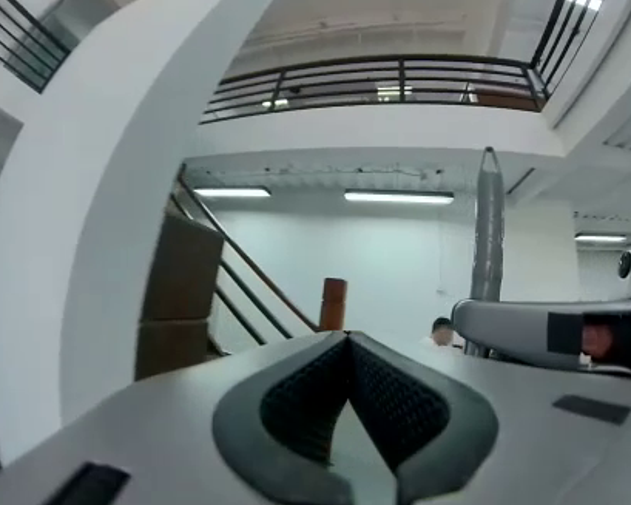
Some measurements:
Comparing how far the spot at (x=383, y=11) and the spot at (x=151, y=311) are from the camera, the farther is the spot at (x=383, y=11).
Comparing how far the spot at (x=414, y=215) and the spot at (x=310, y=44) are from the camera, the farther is the spot at (x=310, y=44).
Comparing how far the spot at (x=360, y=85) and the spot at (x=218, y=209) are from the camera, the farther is the spot at (x=218, y=209).
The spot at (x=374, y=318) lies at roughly two hundred sixty-nine centimetres from the camera.
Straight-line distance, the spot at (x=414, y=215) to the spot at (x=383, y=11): four hundred centimetres.
